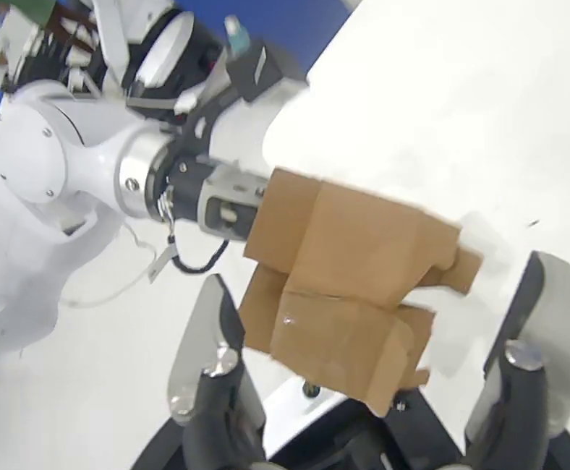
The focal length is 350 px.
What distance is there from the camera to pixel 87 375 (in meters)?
2.754

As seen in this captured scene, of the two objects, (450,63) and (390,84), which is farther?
(390,84)

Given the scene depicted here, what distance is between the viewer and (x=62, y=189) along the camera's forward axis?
30.6 cm

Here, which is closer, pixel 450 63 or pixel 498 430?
pixel 498 430

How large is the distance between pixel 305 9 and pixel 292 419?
4.889 feet

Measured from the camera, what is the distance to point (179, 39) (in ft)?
7.276

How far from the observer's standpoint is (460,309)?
339 mm

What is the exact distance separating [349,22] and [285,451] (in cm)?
89.6

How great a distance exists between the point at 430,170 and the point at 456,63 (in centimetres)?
14.8

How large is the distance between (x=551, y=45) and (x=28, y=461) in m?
4.419

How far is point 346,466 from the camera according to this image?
0.704 metres

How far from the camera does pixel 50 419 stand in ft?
10.012

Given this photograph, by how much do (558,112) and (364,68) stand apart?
0.301m

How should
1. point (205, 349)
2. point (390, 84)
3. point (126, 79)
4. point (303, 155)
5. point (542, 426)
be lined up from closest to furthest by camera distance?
point (542, 426) < point (205, 349) < point (390, 84) < point (303, 155) < point (126, 79)

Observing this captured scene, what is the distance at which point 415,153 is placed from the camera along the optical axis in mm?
436

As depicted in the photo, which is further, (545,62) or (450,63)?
(450,63)

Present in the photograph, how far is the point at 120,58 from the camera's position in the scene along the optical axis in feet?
8.169

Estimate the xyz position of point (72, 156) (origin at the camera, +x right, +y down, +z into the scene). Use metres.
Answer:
(-0.159, -0.060, 0.299)

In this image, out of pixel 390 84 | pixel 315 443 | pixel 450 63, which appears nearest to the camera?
pixel 450 63

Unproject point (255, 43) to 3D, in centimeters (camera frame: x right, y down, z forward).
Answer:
(-1.7, -12.7, 24.7)

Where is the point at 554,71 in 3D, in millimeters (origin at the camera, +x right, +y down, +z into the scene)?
(292, -182, 340)

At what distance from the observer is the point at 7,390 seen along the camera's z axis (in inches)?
161.36

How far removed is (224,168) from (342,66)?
40.1cm
